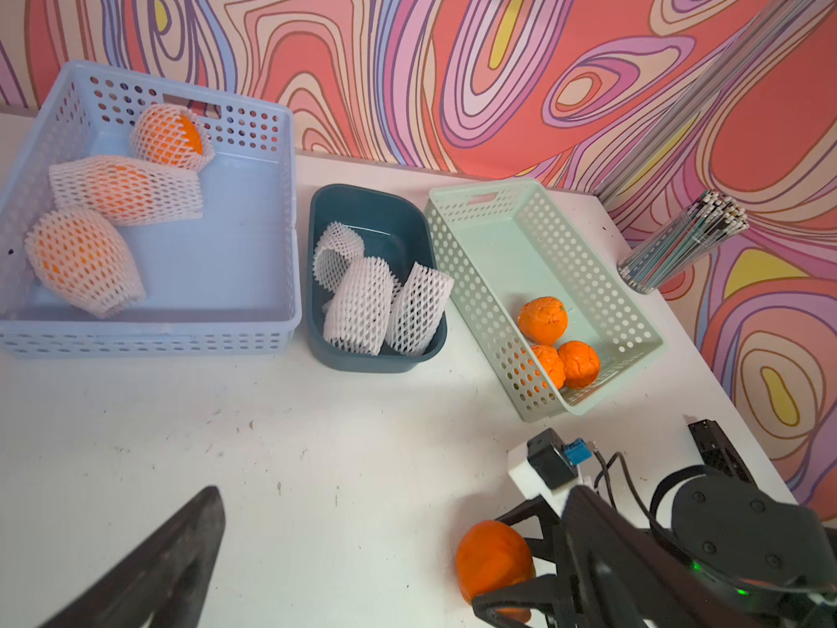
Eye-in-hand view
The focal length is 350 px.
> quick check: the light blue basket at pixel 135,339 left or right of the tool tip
left
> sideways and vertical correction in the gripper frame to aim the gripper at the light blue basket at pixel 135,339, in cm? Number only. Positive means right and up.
[-23, -8]
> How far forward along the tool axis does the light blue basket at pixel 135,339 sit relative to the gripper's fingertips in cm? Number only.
21
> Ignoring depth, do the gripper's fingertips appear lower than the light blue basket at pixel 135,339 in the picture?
yes
